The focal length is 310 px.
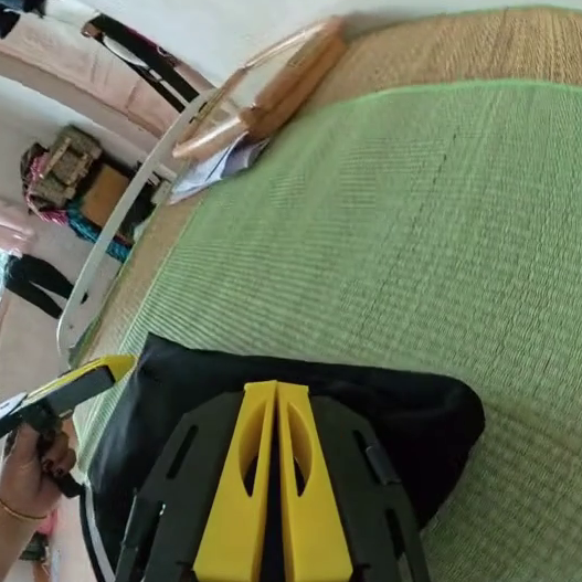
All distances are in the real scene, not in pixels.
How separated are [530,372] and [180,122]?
0.929 metres

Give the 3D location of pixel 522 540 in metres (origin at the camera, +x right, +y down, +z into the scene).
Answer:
(0.119, 0.108, 0.092)

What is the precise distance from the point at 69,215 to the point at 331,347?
7.303 ft

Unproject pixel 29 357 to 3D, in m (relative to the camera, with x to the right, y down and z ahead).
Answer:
(-2.363, 0.407, 2.180)

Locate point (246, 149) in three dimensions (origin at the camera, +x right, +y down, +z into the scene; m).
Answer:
(-0.069, -0.239, 0.508)

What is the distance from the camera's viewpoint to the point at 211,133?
53.6 centimetres

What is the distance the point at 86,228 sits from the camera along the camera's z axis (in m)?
1.913

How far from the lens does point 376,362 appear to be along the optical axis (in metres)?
0.200

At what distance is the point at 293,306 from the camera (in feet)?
0.909

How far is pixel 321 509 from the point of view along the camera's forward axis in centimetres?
6.1

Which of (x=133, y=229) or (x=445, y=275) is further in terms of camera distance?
(x=133, y=229)

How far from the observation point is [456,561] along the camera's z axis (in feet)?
0.342

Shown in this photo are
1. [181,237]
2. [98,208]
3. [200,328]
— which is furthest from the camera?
[98,208]

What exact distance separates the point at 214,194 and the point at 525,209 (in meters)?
0.477

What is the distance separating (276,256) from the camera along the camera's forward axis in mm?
330

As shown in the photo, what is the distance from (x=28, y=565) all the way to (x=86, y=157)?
13.015ft

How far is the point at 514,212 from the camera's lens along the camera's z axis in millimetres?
189

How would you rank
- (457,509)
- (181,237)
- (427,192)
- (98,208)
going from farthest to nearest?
(98,208)
(181,237)
(427,192)
(457,509)

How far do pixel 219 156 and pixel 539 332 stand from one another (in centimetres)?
56.0

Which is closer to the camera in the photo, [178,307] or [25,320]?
[178,307]

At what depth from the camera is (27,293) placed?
81.52 inches

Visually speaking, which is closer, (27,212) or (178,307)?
(178,307)

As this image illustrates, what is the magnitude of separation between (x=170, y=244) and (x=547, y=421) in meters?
0.604
